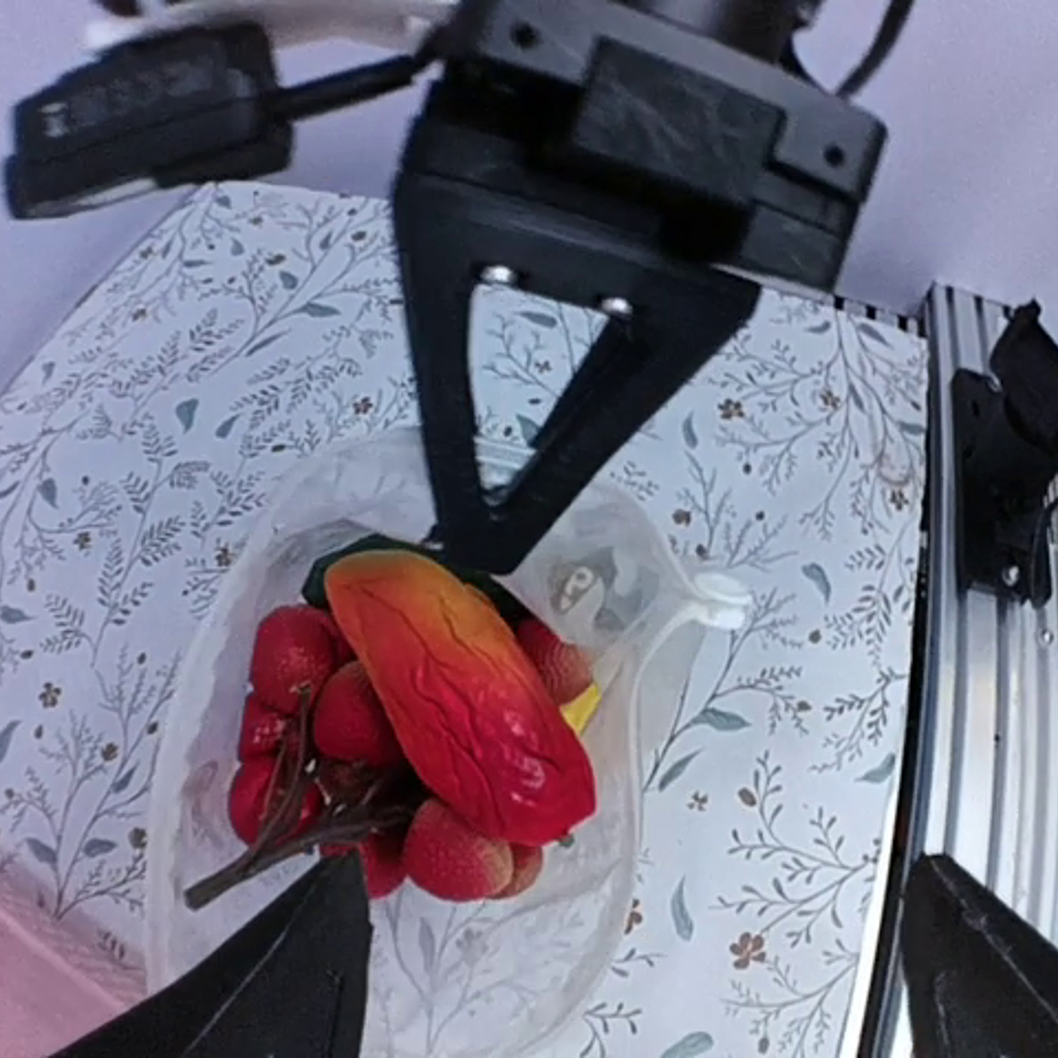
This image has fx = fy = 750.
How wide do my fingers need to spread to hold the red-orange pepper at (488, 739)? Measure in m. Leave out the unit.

0.047

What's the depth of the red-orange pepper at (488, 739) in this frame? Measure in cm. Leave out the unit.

21.1

